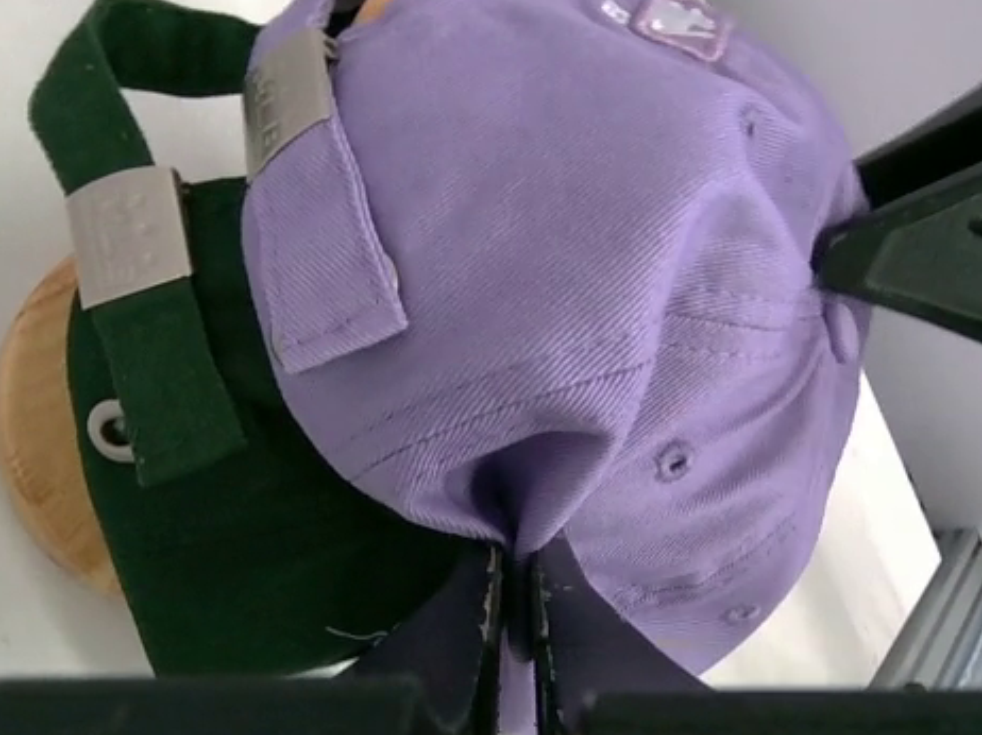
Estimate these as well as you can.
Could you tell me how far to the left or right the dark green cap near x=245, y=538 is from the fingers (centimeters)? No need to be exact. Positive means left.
5

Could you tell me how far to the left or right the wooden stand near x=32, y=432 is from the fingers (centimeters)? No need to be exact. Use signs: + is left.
17

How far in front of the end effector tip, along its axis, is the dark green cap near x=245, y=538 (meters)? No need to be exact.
0.01

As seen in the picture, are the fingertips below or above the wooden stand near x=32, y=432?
below

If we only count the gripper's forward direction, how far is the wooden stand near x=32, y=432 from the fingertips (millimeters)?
99

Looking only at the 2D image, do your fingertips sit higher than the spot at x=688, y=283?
no

